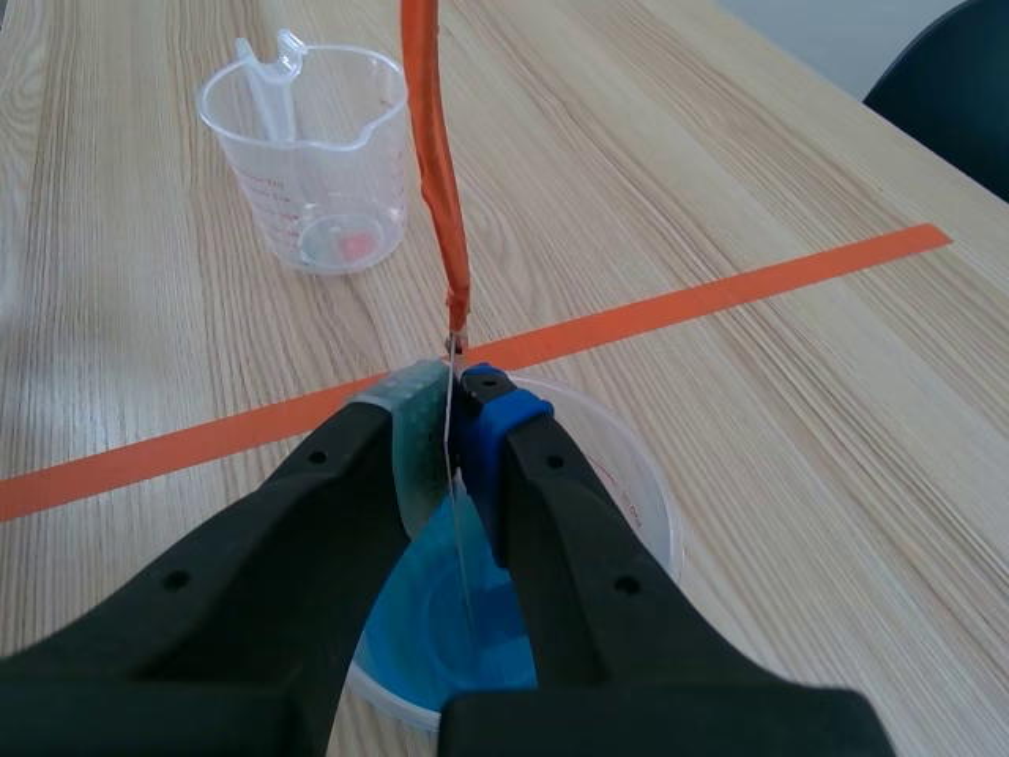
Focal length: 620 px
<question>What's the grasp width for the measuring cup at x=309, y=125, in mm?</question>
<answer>Approximately 76 mm.</answer>
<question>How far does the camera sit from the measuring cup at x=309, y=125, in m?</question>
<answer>Approximately 0.328 m.</answer>
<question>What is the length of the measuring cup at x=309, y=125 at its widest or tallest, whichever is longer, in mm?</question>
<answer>Approximately 112 mm.</answer>
